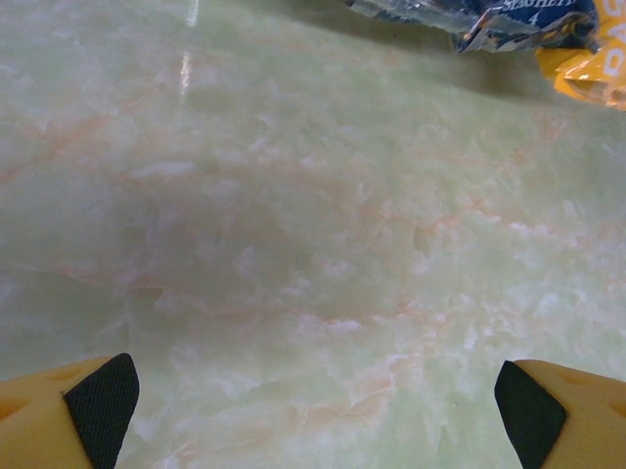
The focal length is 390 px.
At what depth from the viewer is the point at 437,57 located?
287mm

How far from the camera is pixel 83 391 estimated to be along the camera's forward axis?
0.244ft

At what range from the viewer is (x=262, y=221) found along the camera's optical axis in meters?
0.21

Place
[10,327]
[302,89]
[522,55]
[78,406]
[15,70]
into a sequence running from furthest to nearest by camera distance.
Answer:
[522,55], [302,89], [15,70], [10,327], [78,406]

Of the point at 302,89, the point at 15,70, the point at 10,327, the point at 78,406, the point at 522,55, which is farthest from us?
the point at 522,55

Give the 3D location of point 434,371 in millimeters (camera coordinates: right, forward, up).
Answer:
(69, 217, -78)

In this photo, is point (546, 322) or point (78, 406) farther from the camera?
point (546, 322)

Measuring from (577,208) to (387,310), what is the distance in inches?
7.55

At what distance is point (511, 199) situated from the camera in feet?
0.90

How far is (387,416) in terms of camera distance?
0.20 meters

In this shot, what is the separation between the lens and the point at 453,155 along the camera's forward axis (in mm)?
265

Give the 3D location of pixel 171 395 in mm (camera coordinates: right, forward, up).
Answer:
(-63, 170, -72)

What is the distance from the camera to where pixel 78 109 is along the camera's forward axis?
18.8 centimetres

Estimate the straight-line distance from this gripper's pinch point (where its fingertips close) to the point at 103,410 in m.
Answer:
0.05

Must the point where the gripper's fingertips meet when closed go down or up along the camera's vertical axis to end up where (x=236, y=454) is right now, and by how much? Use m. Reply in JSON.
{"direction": "down", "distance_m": 0.070}

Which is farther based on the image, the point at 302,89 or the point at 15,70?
the point at 302,89

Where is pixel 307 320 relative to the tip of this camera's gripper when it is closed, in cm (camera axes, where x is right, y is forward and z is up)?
(-0.4, 10.5, -1.5)

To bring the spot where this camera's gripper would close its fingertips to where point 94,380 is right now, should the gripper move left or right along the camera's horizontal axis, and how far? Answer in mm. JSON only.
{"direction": "left", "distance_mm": 46}

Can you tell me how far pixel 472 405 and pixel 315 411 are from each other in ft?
0.32

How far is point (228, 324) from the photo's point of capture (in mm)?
186

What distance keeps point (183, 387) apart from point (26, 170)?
12.2cm

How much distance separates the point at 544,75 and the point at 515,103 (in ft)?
0.31

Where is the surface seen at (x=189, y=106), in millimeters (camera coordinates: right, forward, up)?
(-67, 208, 69)

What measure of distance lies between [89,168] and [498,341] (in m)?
0.25

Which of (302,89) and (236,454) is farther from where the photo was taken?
(302,89)

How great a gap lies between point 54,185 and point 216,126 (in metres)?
0.08

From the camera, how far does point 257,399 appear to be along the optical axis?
0.595 ft
